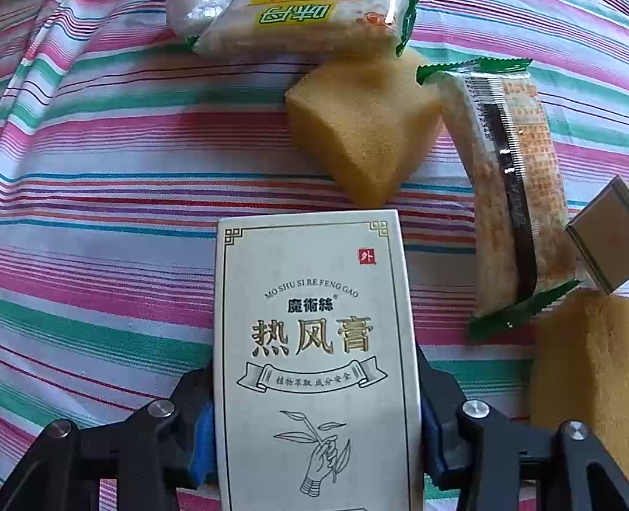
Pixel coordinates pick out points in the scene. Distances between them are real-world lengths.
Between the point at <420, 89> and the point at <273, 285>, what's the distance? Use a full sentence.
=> The distance from the point at <420, 89> to the point at <273, 285> is 0.099 m.
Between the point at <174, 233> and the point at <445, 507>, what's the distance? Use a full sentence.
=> The distance from the point at <174, 233> to the point at <445, 507> is 0.162 m.
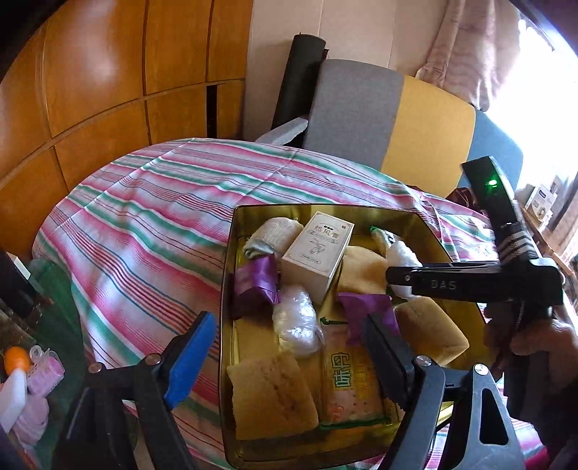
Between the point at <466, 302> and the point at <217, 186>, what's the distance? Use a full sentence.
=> The distance from the point at <466, 302> to the point at <217, 186> is 0.434 m.
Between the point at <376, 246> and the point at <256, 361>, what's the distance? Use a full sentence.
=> The distance from the point at <376, 246> to the point at <256, 361> is 0.237 m.
